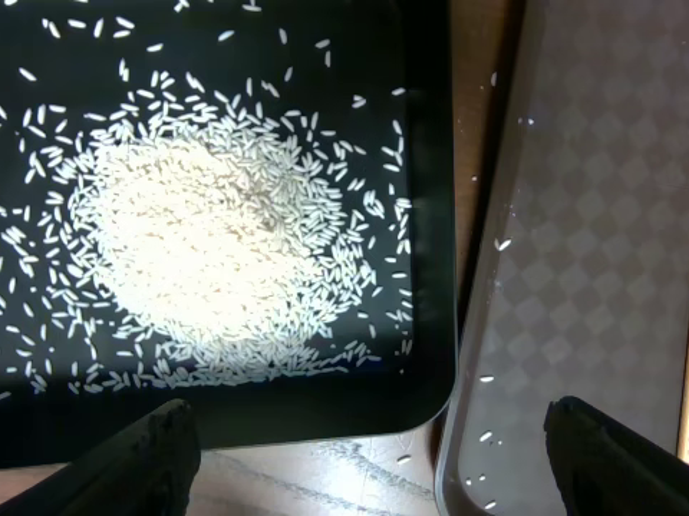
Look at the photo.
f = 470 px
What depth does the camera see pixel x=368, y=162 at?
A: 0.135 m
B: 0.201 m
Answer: B: 0.201 m
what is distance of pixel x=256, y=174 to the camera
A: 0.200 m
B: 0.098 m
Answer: A: 0.200 m
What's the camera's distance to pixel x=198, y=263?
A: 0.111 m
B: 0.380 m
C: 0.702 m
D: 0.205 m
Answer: D: 0.205 m
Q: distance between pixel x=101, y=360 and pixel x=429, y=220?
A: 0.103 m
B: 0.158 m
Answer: B: 0.158 m
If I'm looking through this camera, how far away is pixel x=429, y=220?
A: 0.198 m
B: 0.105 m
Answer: A: 0.198 m
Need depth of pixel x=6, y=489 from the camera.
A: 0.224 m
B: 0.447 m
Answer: A: 0.224 m
